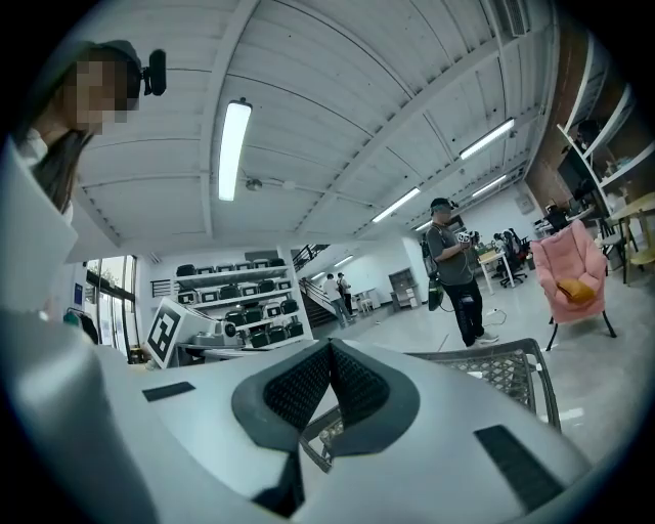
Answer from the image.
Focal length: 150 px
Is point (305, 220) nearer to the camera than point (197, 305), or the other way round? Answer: Point (197, 305).
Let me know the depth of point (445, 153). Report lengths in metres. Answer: 2.24 metres.
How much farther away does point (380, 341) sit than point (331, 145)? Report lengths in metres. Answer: 0.99 metres.
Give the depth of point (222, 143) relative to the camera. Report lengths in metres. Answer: 1.05 metres.
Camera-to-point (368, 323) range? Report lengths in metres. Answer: 4.21 metres.
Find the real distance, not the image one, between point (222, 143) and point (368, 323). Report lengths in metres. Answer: 4.77 metres.
